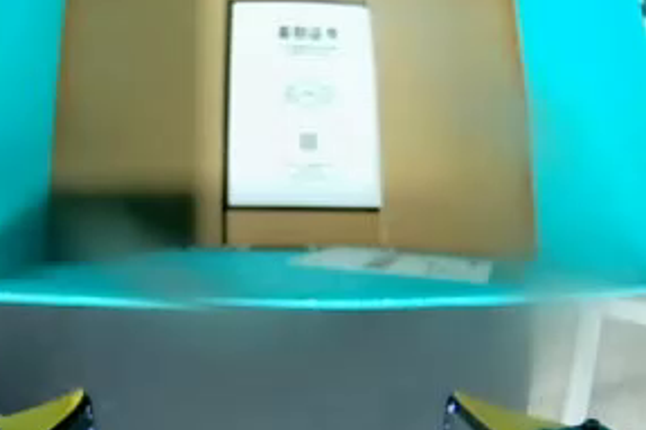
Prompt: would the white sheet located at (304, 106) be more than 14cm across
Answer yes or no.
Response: No

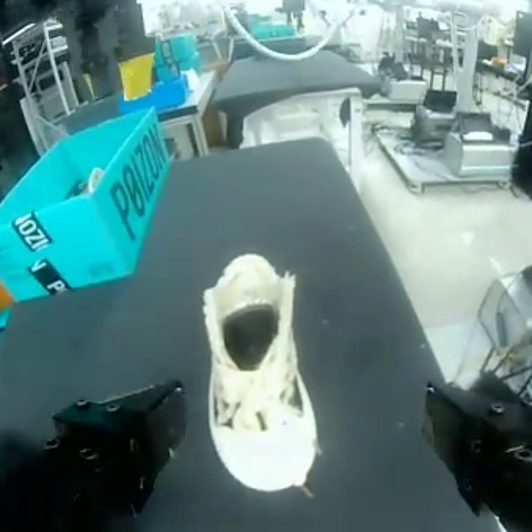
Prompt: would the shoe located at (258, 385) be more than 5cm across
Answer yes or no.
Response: Yes

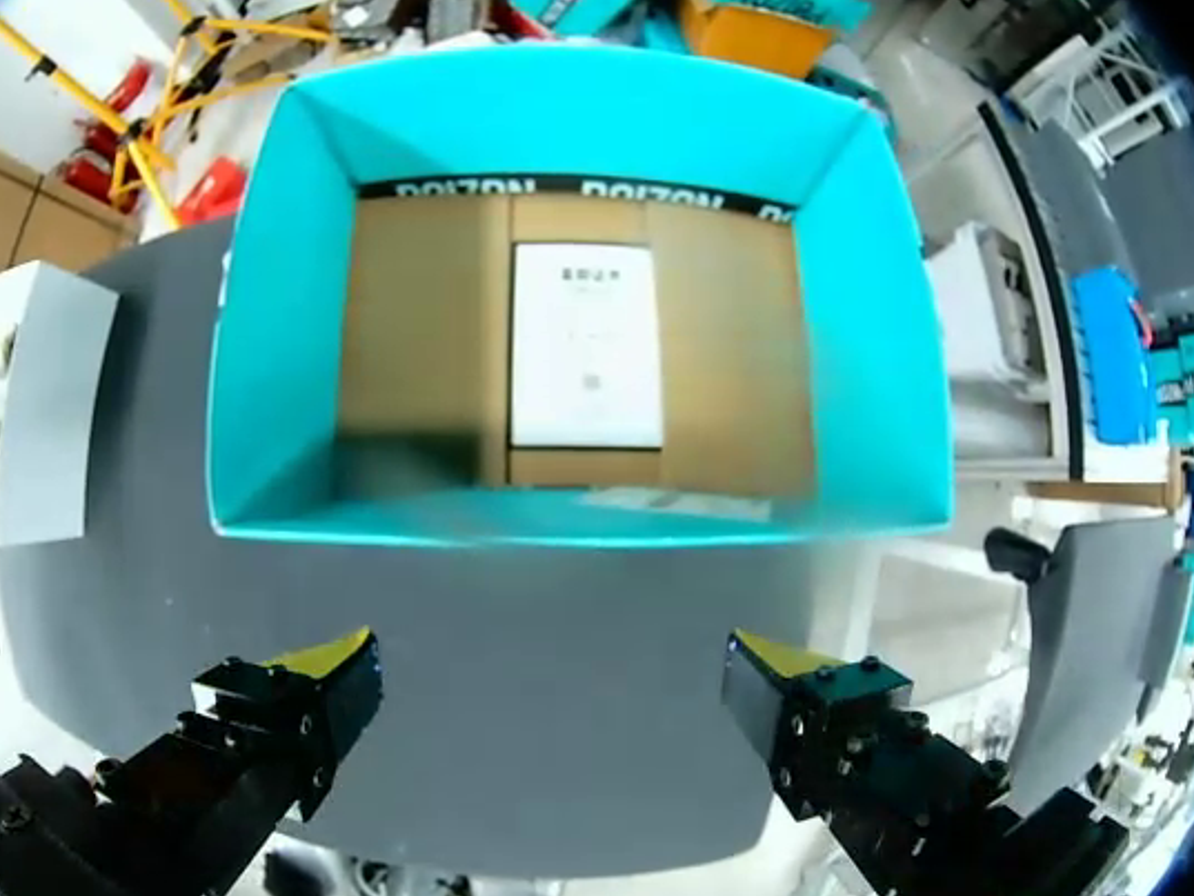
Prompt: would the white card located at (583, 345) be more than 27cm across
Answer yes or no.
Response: No

